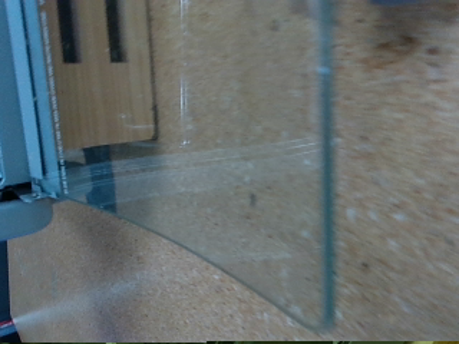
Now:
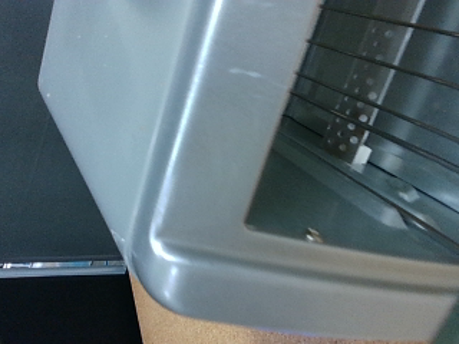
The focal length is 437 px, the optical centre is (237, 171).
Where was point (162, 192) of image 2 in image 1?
out of view
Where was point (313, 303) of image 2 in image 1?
out of view
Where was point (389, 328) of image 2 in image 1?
out of view
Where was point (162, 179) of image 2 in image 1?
out of view
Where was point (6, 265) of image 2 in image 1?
out of view
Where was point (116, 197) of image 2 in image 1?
out of view
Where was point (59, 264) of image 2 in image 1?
out of view
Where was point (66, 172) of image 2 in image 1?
out of view
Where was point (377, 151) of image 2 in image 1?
out of view
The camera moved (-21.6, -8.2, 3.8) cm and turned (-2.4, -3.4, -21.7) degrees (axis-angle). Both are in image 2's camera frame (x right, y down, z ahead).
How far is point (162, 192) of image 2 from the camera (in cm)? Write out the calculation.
Same point in image 1: out of view, so can't triangulate
Estimated depth ≈ 11.2 cm
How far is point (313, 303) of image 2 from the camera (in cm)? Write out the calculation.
Same point in image 1: out of view, so can't triangulate
Estimated depth ≈ 12.5 cm
